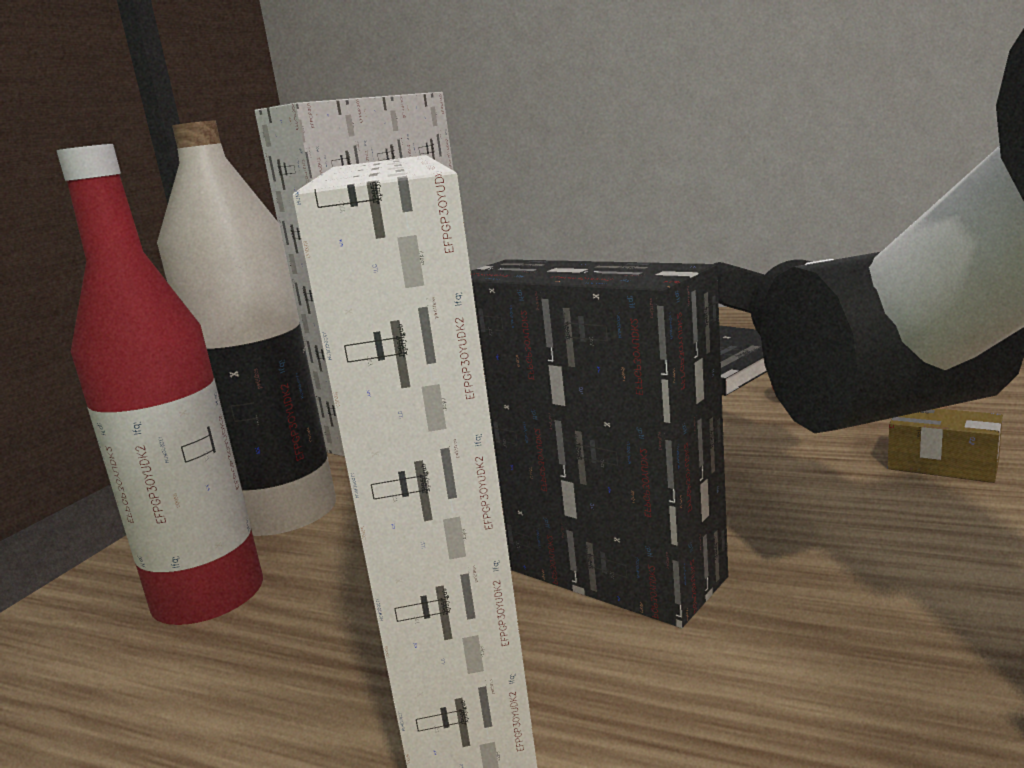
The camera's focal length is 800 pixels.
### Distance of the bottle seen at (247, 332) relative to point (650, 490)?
0.319 meters

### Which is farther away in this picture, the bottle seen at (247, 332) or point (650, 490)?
The bottle seen at (247, 332)

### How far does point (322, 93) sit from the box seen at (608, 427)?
3.487 meters

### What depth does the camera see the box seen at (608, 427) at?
0.445 meters

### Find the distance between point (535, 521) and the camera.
0.508 meters

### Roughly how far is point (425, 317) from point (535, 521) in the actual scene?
0.260 meters

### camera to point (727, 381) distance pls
0.803 meters

